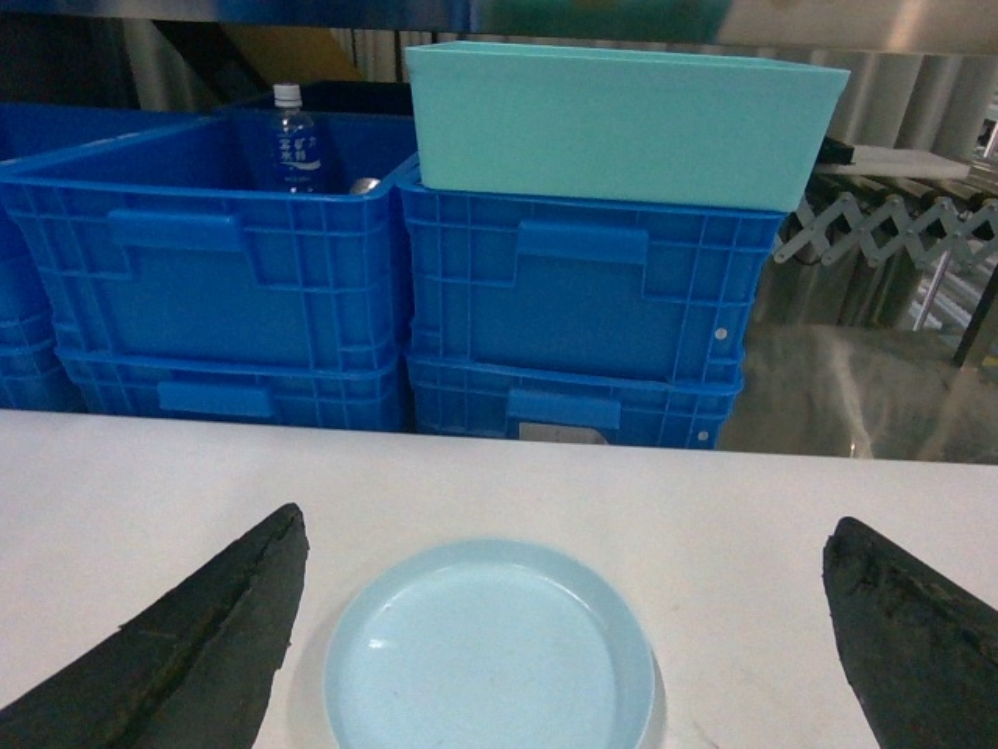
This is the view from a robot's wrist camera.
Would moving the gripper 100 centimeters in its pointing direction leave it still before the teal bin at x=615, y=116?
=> No.
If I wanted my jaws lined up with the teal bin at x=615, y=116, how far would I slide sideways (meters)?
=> From here, 0.063 meters to the right.
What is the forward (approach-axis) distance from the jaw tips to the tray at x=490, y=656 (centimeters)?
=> About 16.5 centimeters.
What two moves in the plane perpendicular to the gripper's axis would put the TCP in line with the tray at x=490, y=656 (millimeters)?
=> You'd move 22 millimeters to the left and 255 millimeters down.
